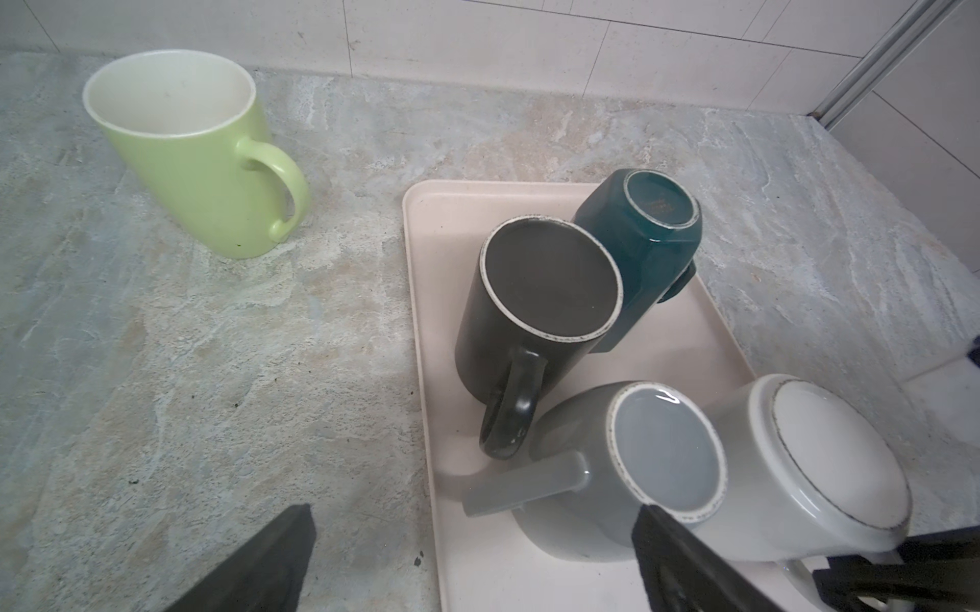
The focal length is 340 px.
Q1. Does the direction the gripper faces take it within 4 centimeters of the grey mug at pixel (667, 451)?
A1. No

Q2. Determine the axial distance between the fingertips and the white mug at pixel (826, 466). I need it in centimeters.
A2. About 5 centimeters

Q3. Give the along-axis distance from the fingertip plane to the grey mug at pixel (667, 451). I need it in centimeters.
A3. About 4 centimeters

Q4. Tell me which way, left or right, the TCP should go for the white mug at pixel (826, 466).
A4. Right

